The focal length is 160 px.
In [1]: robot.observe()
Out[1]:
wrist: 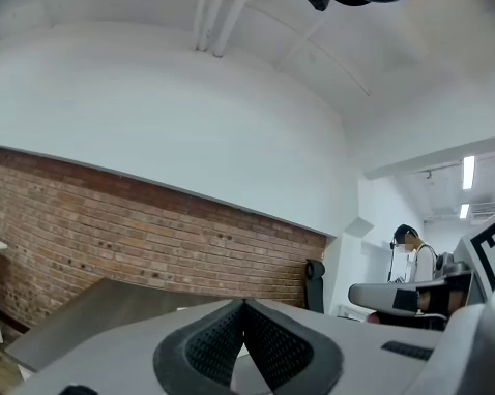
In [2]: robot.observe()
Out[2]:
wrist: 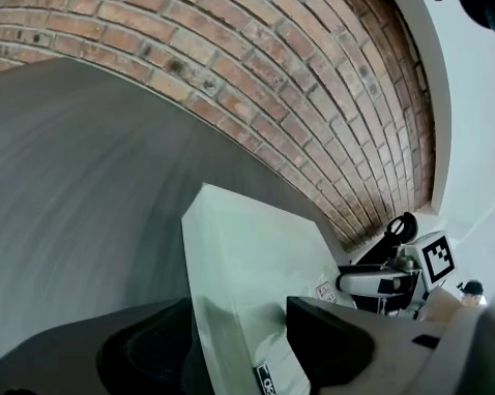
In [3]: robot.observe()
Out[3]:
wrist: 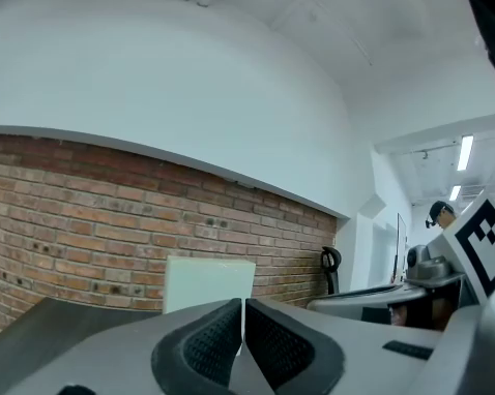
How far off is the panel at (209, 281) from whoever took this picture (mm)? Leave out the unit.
338
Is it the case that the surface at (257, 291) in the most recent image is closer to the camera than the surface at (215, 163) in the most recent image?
Nope
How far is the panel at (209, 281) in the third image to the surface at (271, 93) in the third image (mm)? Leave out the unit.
1076
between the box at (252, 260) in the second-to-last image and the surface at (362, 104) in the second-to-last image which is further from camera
surface at (362, 104) in the second-to-last image
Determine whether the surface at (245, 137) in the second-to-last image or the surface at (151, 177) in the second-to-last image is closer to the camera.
surface at (151, 177) in the second-to-last image
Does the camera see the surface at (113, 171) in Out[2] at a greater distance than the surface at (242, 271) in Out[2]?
Yep
